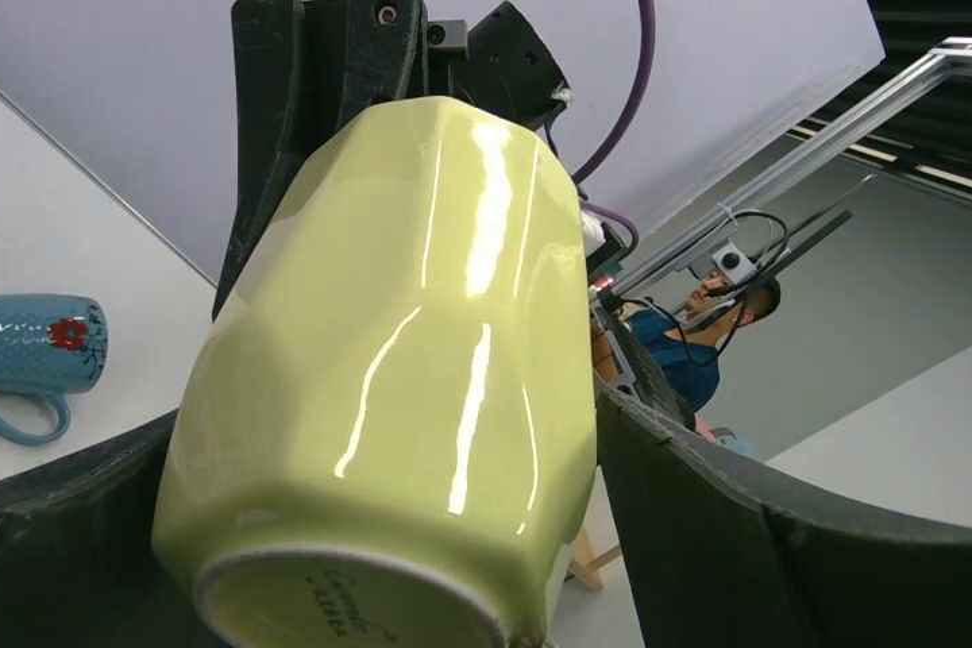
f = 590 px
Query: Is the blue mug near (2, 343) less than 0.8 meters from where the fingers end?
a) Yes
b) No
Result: a
